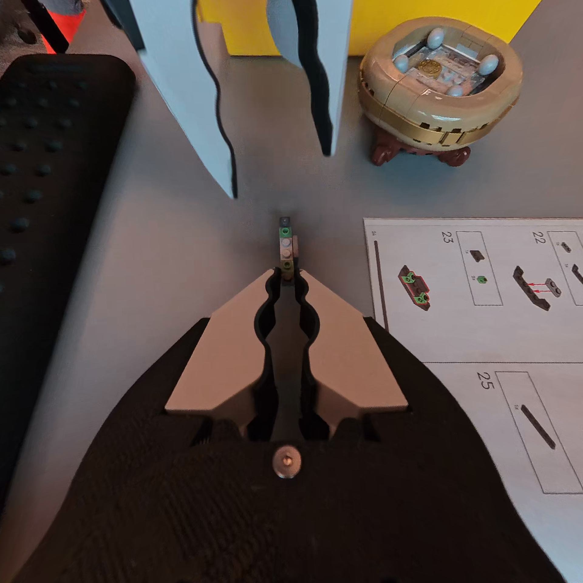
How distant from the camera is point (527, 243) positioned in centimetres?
17.1

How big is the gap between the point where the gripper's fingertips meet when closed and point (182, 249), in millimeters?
77

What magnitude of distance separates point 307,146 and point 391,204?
84 millimetres

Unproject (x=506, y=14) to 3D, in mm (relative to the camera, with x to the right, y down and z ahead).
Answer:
(183, -235, 208)

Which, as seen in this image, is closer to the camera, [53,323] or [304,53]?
[304,53]

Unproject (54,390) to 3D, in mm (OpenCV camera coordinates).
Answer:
(-134, 56, 138)

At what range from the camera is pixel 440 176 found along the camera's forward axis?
191 mm

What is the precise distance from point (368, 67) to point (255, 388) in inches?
7.89

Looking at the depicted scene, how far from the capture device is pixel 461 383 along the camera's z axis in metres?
0.138

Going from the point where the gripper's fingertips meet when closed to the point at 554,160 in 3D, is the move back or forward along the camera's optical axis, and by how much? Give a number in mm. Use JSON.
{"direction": "forward", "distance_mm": 44}

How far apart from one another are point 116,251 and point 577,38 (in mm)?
481

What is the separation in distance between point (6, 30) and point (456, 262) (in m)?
2.594

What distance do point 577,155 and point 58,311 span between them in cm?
39.7

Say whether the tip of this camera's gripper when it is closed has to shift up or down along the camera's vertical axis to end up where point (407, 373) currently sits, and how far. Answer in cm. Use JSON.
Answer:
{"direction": "down", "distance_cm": 3.8}

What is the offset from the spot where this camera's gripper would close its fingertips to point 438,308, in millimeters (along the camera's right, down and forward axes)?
(95, 24, 2)

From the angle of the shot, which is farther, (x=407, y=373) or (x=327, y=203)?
(x=327, y=203)

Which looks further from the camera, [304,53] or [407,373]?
[304,53]

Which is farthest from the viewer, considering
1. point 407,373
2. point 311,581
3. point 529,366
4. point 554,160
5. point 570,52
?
point 570,52

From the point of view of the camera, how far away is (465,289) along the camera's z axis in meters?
0.160

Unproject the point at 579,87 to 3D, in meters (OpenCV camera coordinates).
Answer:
(0.266, -0.188, 0.226)

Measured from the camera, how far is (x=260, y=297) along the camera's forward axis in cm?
10.7

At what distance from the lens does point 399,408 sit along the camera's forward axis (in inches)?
2.52

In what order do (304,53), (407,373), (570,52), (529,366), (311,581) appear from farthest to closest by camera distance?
(570,52) → (529,366) → (304,53) → (407,373) → (311,581)

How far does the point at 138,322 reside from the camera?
0.498 ft

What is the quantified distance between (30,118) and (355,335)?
0.274 meters

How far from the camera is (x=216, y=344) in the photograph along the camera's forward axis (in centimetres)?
8.3

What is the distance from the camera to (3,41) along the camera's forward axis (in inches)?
54.42
